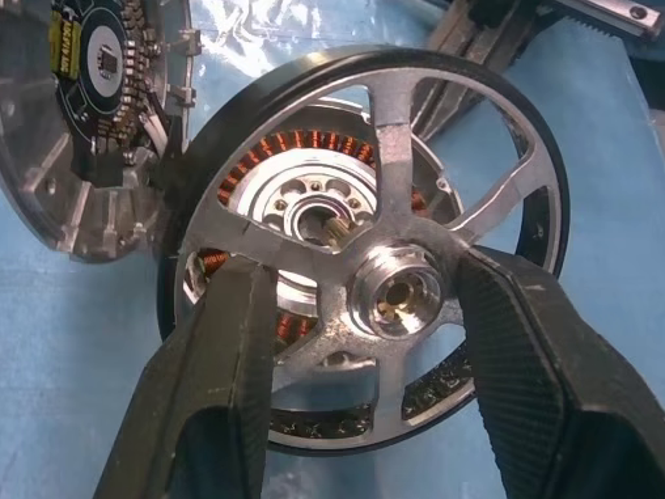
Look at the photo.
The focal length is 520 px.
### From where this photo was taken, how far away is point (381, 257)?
About 95 millimeters.

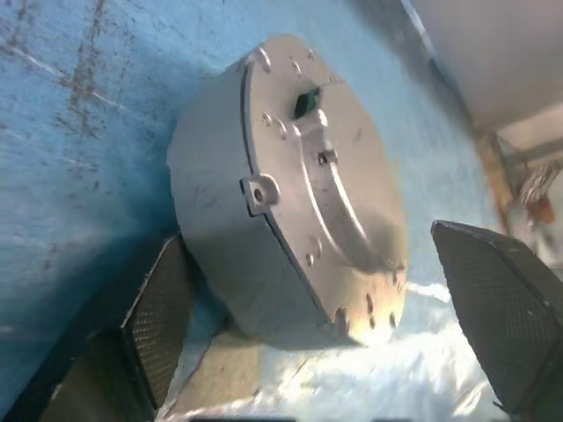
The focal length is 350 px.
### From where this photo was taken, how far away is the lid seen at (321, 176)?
About 86 millimeters.

